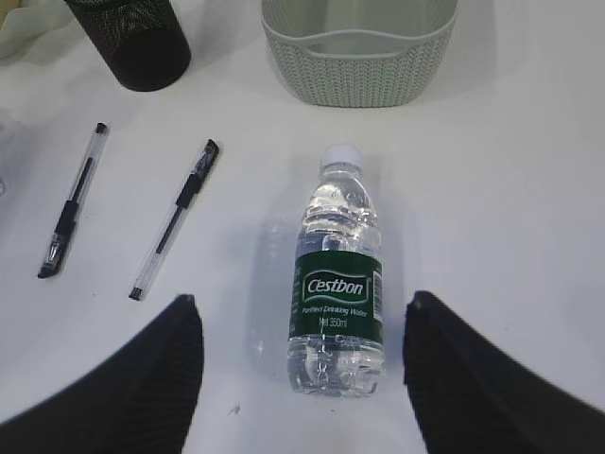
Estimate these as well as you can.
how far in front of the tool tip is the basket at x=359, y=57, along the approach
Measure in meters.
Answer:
0.26 meters
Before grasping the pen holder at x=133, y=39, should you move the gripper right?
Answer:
no
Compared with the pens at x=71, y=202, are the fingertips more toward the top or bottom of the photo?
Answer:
bottom
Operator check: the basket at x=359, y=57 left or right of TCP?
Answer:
right
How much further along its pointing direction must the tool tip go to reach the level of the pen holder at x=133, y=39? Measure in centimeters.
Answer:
34 centimeters
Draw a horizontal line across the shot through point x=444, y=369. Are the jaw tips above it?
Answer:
yes
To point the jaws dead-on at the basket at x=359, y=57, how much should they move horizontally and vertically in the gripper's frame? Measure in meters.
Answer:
right 0.05 meters and up 0.03 meters
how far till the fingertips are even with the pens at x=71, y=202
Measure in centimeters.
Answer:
27 centimeters
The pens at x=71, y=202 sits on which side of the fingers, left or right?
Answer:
left
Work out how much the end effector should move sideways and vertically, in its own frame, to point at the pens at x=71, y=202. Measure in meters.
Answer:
left 0.19 meters and down 0.09 meters
